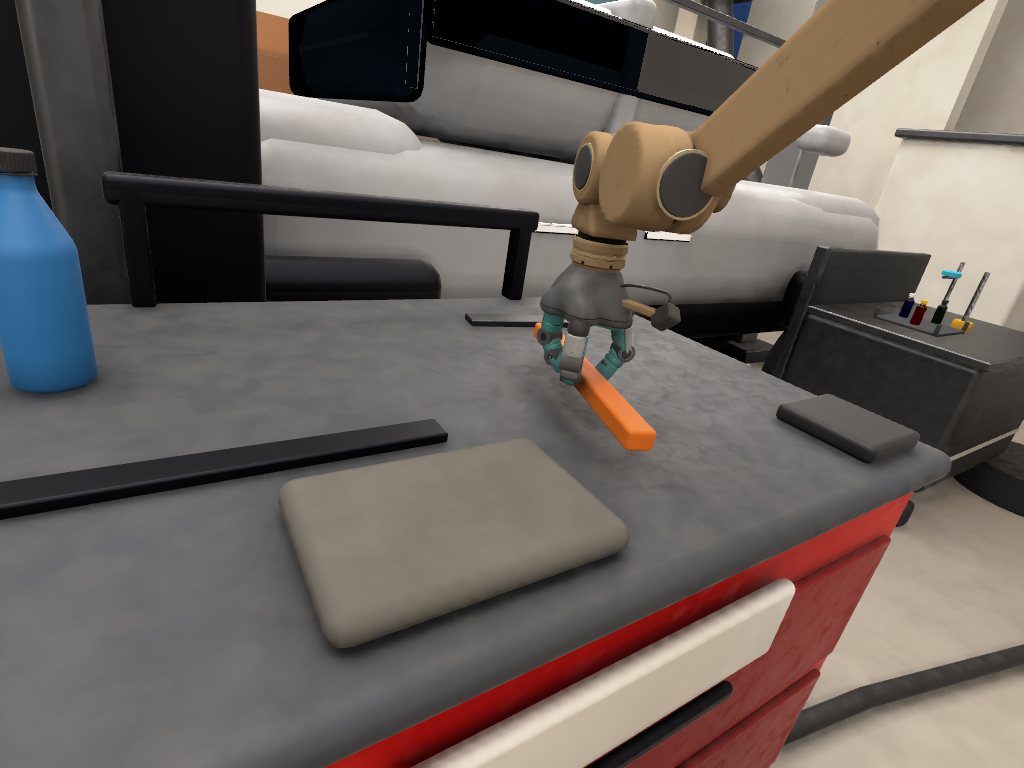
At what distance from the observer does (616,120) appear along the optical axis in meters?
2.301

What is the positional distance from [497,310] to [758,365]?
4.009 meters

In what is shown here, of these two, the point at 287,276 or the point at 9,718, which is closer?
the point at 9,718

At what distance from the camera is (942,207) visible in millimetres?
4461

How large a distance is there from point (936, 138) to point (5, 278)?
5860 millimetres

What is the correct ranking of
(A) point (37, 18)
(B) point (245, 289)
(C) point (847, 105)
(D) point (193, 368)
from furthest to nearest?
(C) point (847, 105)
(B) point (245, 289)
(A) point (37, 18)
(D) point (193, 368)

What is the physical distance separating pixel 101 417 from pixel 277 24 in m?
3.680

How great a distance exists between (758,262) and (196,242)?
266.8cm

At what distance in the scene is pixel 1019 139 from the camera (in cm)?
399.6

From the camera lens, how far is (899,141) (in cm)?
547.0

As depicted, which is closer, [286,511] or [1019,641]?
[286,511]

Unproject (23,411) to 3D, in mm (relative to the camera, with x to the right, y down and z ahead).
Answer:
(-448, 25, 497)

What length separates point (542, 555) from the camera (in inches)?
15.09

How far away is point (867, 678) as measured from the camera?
1.672 meters

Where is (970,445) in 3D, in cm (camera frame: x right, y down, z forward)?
(211.0, 28.3, 249.6)

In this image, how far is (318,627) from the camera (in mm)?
332

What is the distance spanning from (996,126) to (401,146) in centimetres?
700.3

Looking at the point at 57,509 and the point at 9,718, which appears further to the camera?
the point at 57,509

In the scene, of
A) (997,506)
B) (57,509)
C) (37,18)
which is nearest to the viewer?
(57,509)

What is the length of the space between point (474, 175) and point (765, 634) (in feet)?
5.583

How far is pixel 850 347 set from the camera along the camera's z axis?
253.8 cm

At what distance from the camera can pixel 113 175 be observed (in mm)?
703

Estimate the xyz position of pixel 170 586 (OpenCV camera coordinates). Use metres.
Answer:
(-0.216, 0.128, 0.344)
